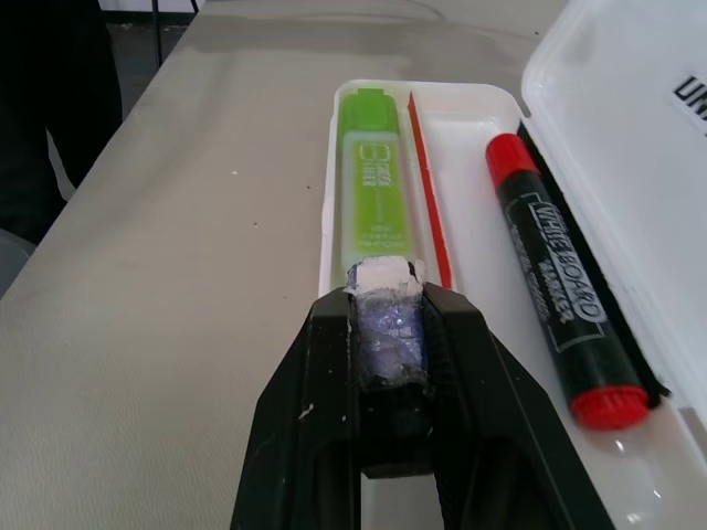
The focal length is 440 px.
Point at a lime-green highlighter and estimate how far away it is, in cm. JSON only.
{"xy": [377, 229], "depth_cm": 14.8}
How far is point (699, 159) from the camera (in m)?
0.126
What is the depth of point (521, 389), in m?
0.064
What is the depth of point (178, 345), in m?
0.135
